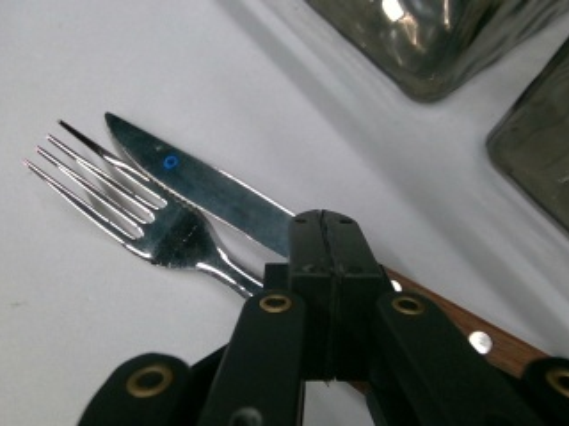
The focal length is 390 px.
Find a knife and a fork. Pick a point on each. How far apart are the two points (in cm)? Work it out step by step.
Knife: pixel (198, 181), depth ≈ 13.2 cm
Fork: pixel (171, 240), depth ≈ 12.6 cm
Offset across the image ≈ 2.1 cm
Depth offset = 13.2 − 12.6 = 0.6 cm
Straight-line distance = √(offset across the image² + depth offset²) = √(2.1² + 0.6²) = 2.2 cm
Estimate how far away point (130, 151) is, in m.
0.139
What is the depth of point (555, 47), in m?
0.146
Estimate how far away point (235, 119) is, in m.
0.144
